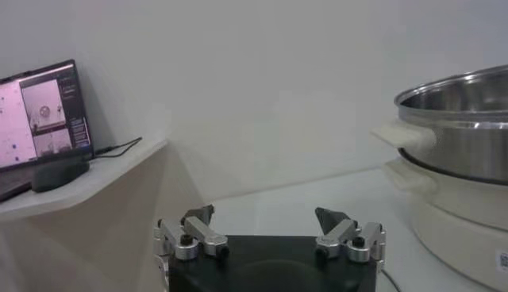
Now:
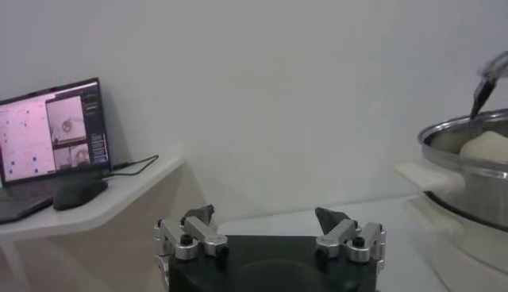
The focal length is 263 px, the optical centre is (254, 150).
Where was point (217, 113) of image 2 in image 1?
[199, 92]
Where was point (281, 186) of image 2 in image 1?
[267, 162]
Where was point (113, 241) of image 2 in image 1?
[102, 226]
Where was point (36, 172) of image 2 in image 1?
[17, 160]
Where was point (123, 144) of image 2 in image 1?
[105, 128]
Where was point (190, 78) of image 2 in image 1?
[170, 56]
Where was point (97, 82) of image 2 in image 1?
[73, 64]
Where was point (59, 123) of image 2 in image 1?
[36, 108]
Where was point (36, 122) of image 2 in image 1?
[12, 109]
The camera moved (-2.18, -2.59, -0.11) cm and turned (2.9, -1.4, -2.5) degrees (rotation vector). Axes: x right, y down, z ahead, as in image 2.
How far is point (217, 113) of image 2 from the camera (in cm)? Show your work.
In image 1: (199, 92)
Lens distortion: small
With the camera's turn undone = (199, 92) rotated by (-2.9, 1.4, 2.5) degrees = (208, 104)
Disparity in x = 208 - 217 = -9 px, too small to triangulate
Depth by eye ≈ 69.0 cm
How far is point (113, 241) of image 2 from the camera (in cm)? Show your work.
In image 1: (102, 226)
Lens distortion: small
With the camera's turn undone = (102, 226) rotated by (-2.9, 1.4, 2.5) degrees = (105, 233)
Disparity in x = 105 - 113 = -8 px, too small to triangulate
Depth by eye ≈ 79.5 cm
